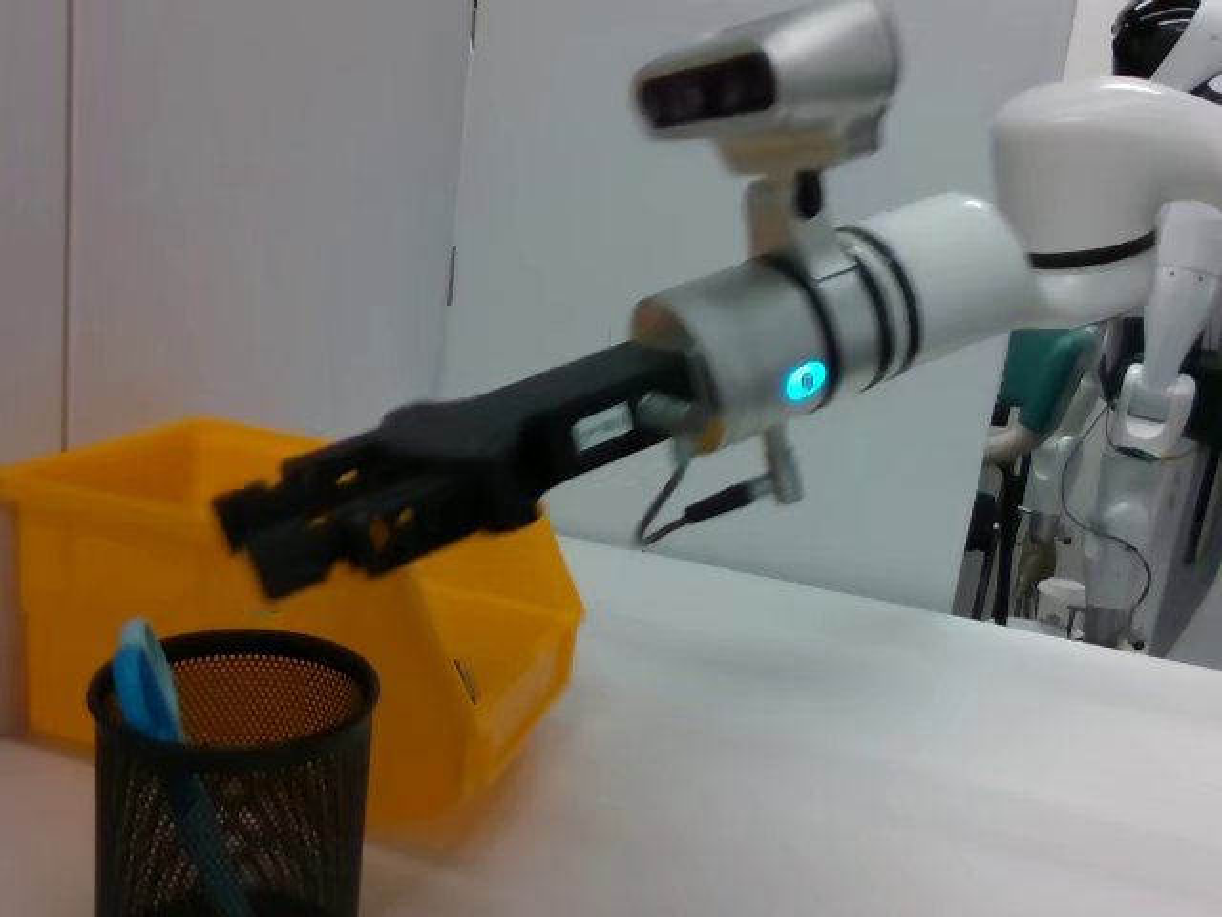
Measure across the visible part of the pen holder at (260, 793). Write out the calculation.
Physical size ≈ 7.5 cm
Edges: (96, 773), (367, 773)
Apparent size = 367 - 96 = 271 px
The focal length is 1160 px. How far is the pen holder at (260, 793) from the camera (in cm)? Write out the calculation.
Distance from the camera = focal length * physical size / apparent size = 1160 * 7.5 / 271 = 32.1 cm
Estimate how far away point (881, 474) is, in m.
0.814
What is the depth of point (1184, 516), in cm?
189.0
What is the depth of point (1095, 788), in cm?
57.5
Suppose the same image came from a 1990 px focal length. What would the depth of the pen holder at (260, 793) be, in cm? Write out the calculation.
Distance from the camera = focal length * physical size / apparent size = 1990 * 7.5 / 271 = 55.1 cm
